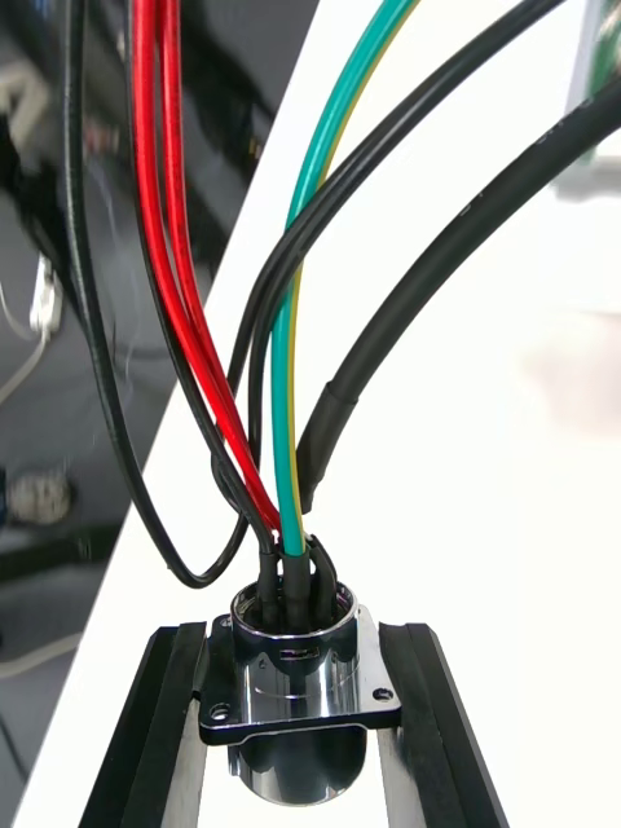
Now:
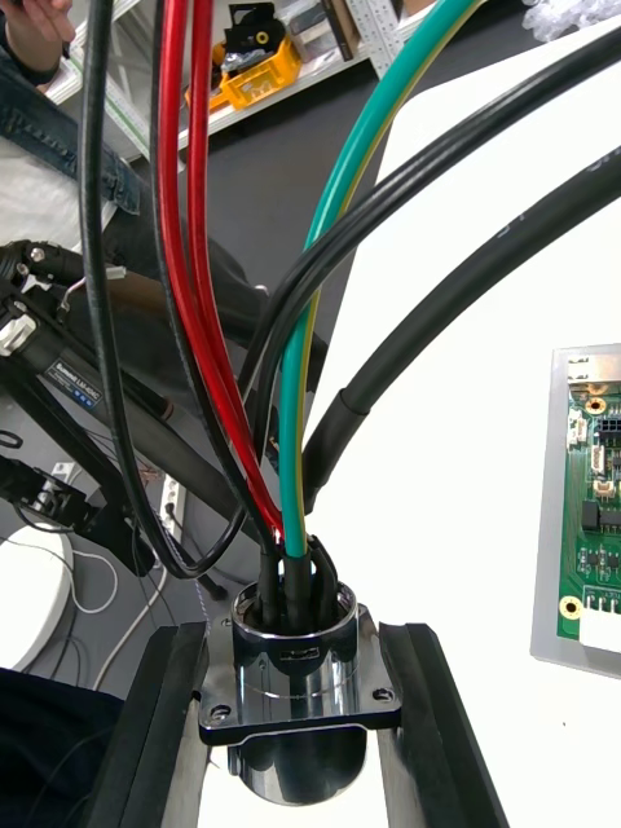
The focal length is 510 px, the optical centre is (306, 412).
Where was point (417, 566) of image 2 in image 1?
[390, 228]
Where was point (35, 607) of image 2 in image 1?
out of view
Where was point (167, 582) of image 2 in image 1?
[45, 350]
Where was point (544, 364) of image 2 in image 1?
[527, 69]
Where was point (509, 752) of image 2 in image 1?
[456, 353]
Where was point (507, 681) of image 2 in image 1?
[461, 308]
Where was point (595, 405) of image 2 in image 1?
out of view
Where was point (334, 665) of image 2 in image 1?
moved
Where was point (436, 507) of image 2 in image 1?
[413, 183]
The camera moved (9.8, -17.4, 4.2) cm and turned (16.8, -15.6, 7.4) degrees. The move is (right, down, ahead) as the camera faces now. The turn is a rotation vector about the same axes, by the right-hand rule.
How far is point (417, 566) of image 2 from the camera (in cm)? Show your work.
Same point in image 1: (390, 228)
Lens distortion: small
Corrected for the turn = (390, 228) rotated by (-16.8, 15.6, -7.4) degrees = (517, 359)
Shift in y = 359 - 566 = -207 px
Pixels from centre = 359 - 412 = -53 px
Depth = (focal length × move down - pixels from centre × move ahead) / shift = (510 × (-17.4) - (-53) × 4.2) / (-207) = (-8874 - (-222.6)) / (-207) = -8651.4 / (-207) = 41.8 cm
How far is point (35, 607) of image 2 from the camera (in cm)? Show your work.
Same point in image 1: out of view, so can't triangulate
Depth by eye ≈ 166.5 cm
